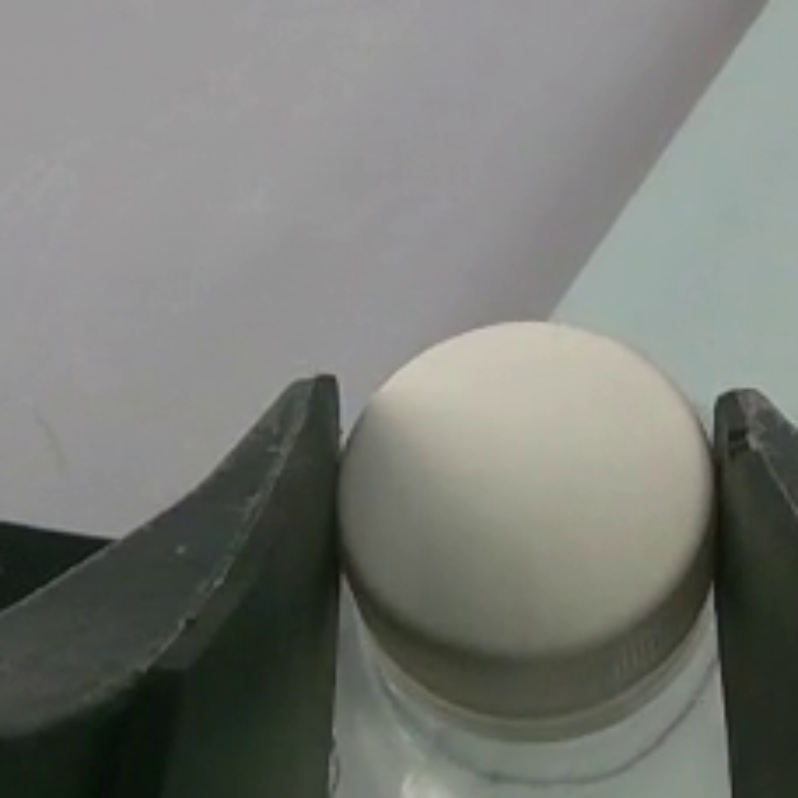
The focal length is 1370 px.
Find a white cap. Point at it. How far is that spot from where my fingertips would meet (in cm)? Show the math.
Where the fingertips would meet: at (536, 415), depth ~ 14.9 cm
White cap: at (526, 470), depth ~ 13.8 cm
Ahead = object depth - fingertip depth = 13.8 - 14.9 = -1.1 cm
Right of the fingertips ~ -0.1 cm
Down from the fingertips ~ 0.4 cm
Distance = sqrt(ahead**2 + right**2 + down**2) = sqrt((-1.1)**2 + (-0.1)**2 + 0.4**2) = 1.2 cm
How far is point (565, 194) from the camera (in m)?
1.03
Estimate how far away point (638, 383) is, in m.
0.14
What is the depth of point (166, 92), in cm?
84.0
